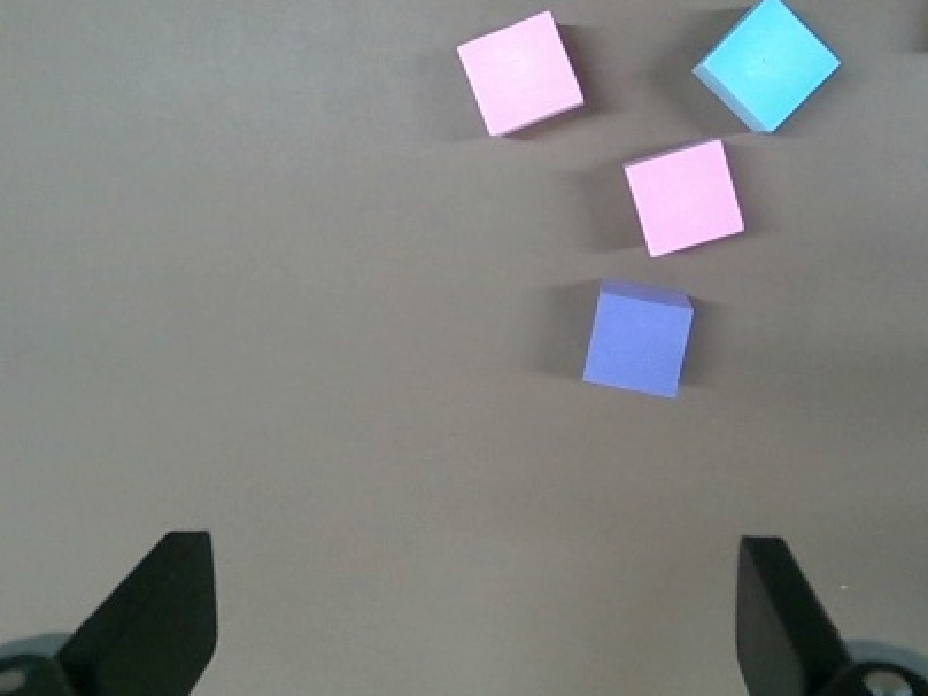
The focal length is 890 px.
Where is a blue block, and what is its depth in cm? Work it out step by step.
Location: (766, 67)
Edge pixels: (728, 105), (806, 27)
Size in pixels = sqrt((806 - 728)^2 + (105 - 27)^2) = 110 px
Real size ≈ 6.6 cm
Distance = focal length * real size / size in pixels = 890 * 6.6 / 110 = 53.4 cm
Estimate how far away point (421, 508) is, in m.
0.67
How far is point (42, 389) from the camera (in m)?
0.68
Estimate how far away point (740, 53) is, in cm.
54.7
